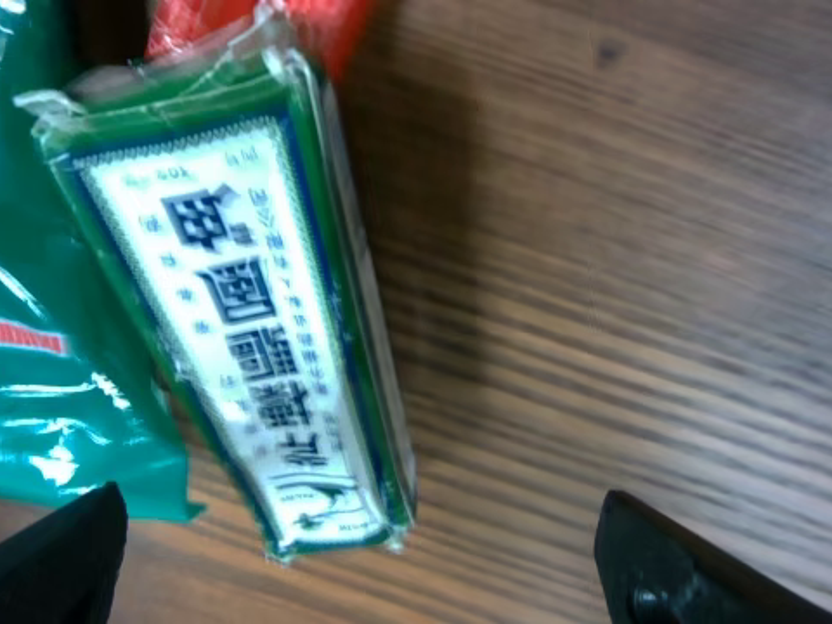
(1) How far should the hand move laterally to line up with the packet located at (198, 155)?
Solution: Approximately 19 millimetres left.
